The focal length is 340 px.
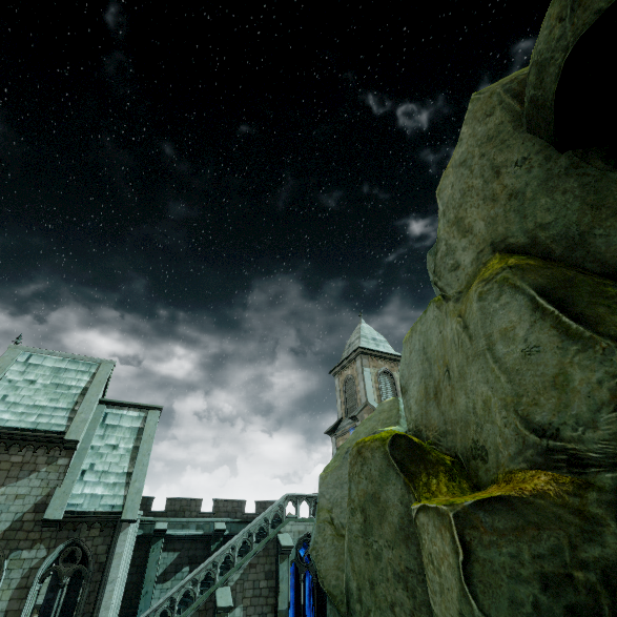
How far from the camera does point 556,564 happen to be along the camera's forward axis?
2.15 meters

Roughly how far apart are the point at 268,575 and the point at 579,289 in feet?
69.3

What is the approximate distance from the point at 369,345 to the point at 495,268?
93.4 feet

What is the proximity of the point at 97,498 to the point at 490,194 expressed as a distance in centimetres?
1996

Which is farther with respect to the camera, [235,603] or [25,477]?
[235,603]

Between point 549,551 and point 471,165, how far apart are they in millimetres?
4915

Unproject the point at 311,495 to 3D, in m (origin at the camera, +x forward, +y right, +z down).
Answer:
(20.96, 0.21, 11.66)

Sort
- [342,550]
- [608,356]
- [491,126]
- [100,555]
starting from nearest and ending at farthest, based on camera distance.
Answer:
1. [608,356]
2. [491,126]
3. [342,550]
4. [100,555]

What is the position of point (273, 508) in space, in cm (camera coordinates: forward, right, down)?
(1971, -202, 1171)

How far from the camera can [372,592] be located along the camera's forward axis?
3.83m

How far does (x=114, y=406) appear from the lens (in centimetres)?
2052

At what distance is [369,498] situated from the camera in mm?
4180

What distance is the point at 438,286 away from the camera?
5.52 metres

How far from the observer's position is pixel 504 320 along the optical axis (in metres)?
3.54

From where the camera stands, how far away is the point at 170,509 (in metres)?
22.6

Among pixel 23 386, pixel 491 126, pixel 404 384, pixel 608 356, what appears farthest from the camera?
pixel 23 386

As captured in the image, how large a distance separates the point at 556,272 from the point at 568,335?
91 centimetres

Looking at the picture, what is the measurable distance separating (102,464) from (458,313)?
19854 mm

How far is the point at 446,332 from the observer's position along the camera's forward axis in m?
4.99

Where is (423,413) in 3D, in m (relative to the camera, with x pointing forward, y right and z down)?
(5.43, 1.85, 1.69)

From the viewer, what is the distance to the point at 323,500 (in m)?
11.0

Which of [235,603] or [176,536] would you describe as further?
[176,536]

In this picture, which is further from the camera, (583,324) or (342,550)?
(342,550)
